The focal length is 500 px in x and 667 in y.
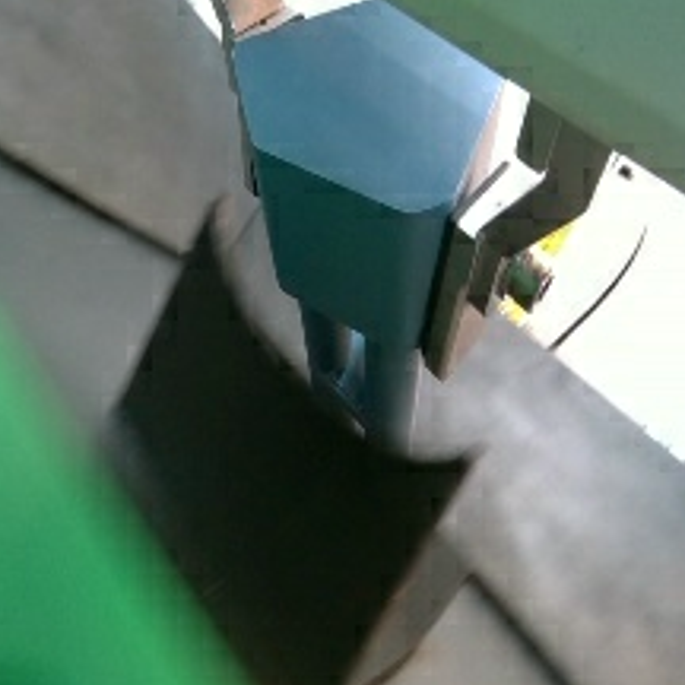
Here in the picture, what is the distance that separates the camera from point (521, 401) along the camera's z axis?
425 millimetres

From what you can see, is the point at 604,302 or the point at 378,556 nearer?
the point at 378,556

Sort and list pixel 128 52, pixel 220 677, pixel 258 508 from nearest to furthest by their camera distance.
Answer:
pixel 220 677, pixel 258 508, pixel 128 52

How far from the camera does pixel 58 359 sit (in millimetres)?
187

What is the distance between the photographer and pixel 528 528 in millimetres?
356

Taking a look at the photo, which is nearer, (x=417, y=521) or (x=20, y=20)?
(x=417, y=521)

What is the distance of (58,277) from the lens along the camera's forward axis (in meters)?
0.245

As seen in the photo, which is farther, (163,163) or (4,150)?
(163,163)

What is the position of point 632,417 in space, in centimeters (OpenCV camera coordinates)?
(24.5, 4.7, 42.8)

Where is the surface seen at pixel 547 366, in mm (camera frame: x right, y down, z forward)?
(183, 16, 453)

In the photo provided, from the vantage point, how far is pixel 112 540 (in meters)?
0.138

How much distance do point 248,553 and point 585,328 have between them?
49.7cm

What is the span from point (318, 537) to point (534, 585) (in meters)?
0.243

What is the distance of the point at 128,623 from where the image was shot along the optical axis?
12.0 cm

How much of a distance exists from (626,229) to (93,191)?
53.0cm

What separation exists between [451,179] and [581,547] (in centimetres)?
27.9

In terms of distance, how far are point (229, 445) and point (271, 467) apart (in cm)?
1.8

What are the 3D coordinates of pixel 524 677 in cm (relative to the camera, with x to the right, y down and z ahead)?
(10.2, 14.1, 28.0)

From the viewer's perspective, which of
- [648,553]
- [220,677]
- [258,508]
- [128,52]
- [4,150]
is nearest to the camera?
[220,677]

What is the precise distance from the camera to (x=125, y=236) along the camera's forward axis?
39.0 cm

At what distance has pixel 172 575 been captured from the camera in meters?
0.144

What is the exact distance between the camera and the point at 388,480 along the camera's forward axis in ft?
0.452

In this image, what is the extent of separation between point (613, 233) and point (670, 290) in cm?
7.2
